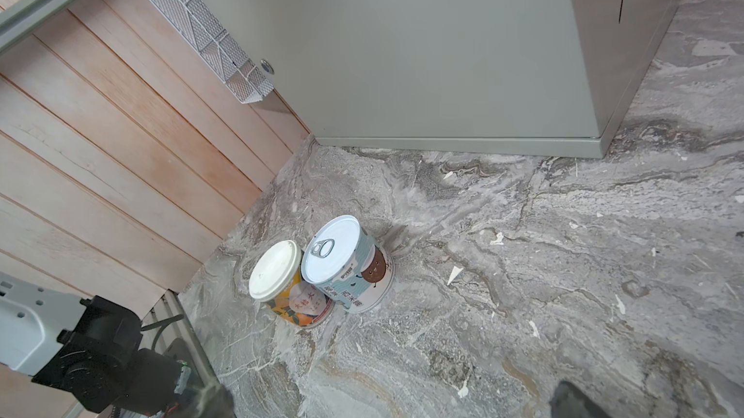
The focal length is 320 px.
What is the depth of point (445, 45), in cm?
29.1
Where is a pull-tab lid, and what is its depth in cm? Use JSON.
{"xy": [328, 252], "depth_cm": 32.3}
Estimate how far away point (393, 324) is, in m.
0.30
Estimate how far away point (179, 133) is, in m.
0.67
